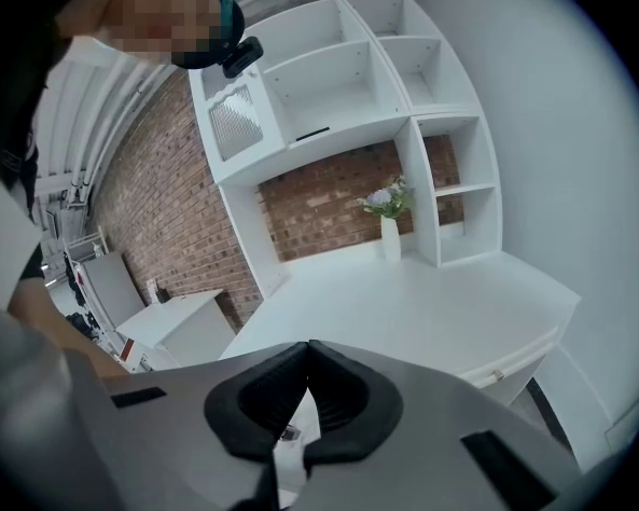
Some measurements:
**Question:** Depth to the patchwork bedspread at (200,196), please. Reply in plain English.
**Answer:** No patchwork bedspread in view, so I can't say.

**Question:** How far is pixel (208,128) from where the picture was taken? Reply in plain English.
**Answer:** The photo places pixel (208,128) at a depth of 430 millimetres.

